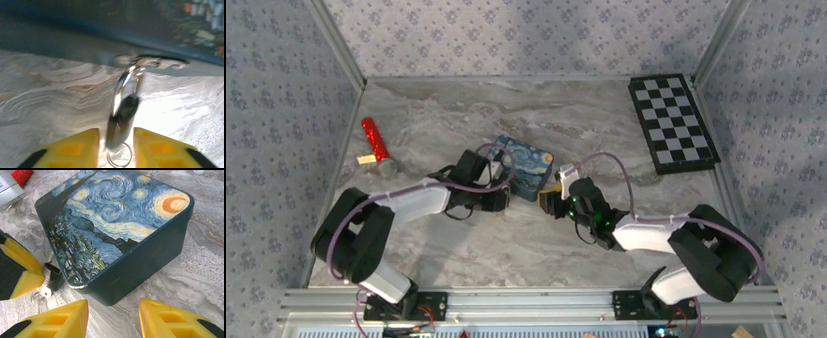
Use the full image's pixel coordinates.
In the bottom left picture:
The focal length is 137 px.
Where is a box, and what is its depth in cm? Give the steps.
Position in the image: (115, 223)
Opposite edges: (58, 264), (165, 184)
Span in the image = √((165 − 58)² + (264 − 184)²) = 134 px
True span ≈ 12.7 cm
Depth = focal length × true span / span in the image = 137 × 12.7 / 134 = 13.0 cm
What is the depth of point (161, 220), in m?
0.11
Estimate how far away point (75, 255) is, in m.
0.12
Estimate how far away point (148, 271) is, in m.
0.15
